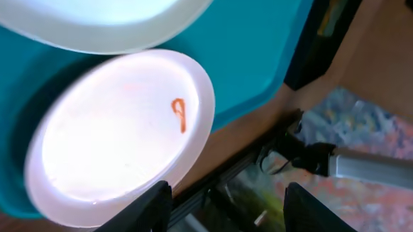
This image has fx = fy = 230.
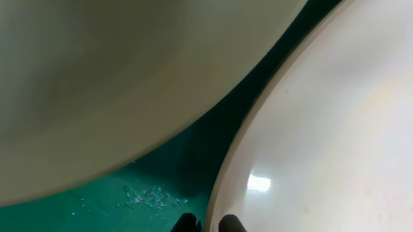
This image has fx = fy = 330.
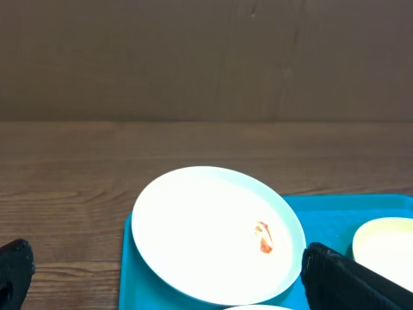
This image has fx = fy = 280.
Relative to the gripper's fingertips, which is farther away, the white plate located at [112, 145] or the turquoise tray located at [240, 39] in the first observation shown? The turquoise tray.
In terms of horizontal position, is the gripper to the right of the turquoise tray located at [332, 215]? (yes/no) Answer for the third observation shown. No.
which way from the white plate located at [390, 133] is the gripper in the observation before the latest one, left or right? Left.
